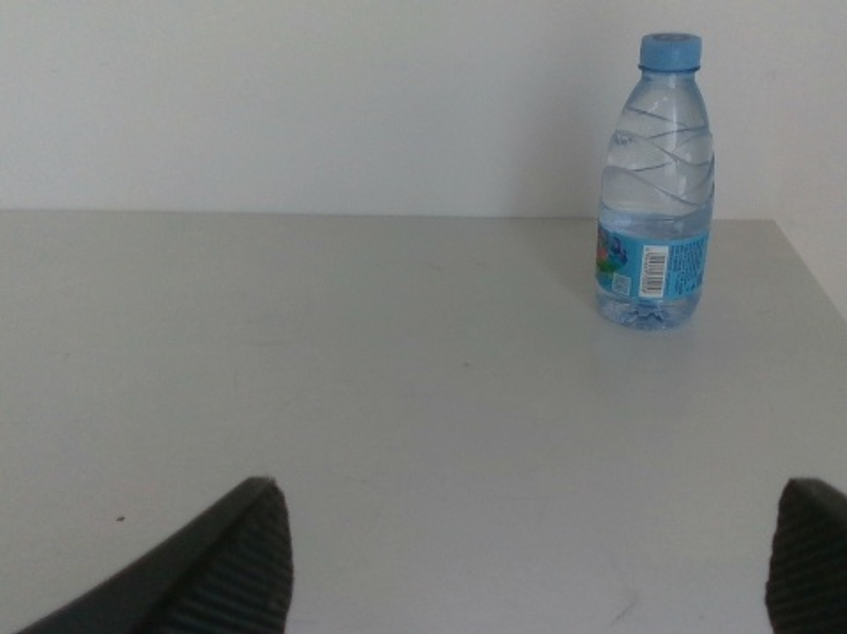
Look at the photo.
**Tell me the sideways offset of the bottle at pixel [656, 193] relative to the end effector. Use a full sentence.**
The side-to-side move that centers the gripper on the bottle at pixel [656, 193] is 3.3 inches to the right.

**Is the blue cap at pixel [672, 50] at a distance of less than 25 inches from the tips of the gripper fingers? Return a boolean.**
True

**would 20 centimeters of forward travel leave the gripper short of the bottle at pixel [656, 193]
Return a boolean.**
True

